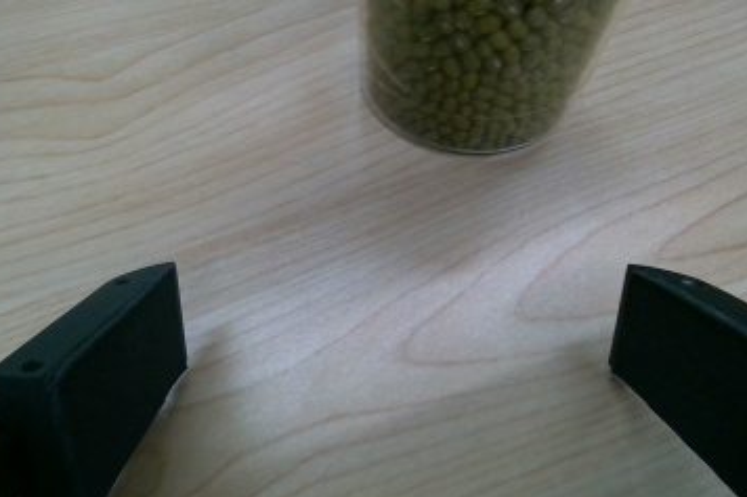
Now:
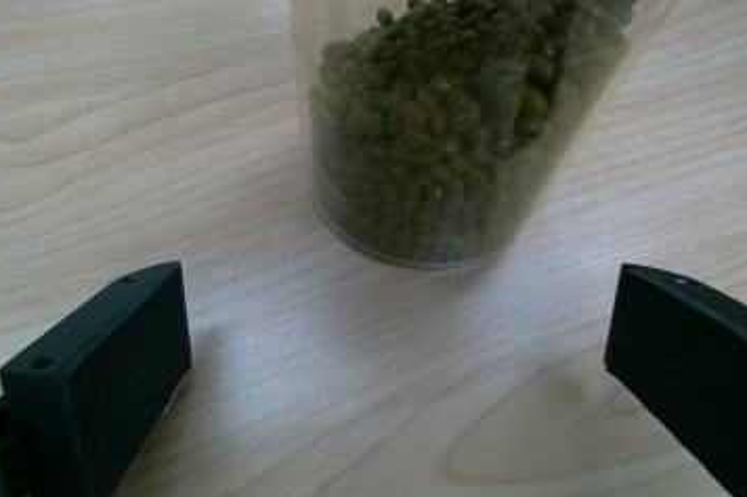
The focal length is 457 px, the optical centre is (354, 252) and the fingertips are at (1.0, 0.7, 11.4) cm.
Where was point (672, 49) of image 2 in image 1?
out of view
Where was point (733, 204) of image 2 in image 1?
out of view
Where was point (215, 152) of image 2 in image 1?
[276, 75]
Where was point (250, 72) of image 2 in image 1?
[299, 7]
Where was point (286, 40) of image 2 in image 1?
out of view
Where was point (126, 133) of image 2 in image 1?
[194, 65]
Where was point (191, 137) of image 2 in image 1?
[252, 65]
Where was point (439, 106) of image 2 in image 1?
out of view
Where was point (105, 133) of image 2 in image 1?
[175, 67]
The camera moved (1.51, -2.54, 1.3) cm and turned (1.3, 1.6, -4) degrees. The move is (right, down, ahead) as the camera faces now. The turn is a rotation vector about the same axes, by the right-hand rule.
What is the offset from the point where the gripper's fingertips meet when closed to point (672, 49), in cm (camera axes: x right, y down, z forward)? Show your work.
Match in image 1: out of view, so can't triangulate
Depth by eye ≈ 16.2 cm
Right of the camera ≈ 11.4 cm
Down from the camera ≈ -7.3 cm
From the fingertips = (right, down, depth) − fingertips = (11.4, -7.3, 16.2) − (1.0, 0.7, 11.4) = (10.4, -8.0, 4.8) cm
Between the fingers? no
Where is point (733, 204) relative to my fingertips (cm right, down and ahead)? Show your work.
Match in image 1: out of view, so can't triangulate
Depth by eye ≈ 12.9 cm
Right of the camera = (x − centre x) × depth / focal length = (733 − 354) × 12.9 / 457 = 10.7 cm
Down from the camera = (y − centre y) × depth / focal length = (204 − 252) × 12.9 / 457 = -1.4 cm
From the fingertips = (right, down, depth) − fingertips = (10.7, -1.4, 12.9) − (1.0, 0.7, 11.4) = (9.7, -2.1, 1.5) cm
Between the fingers? no
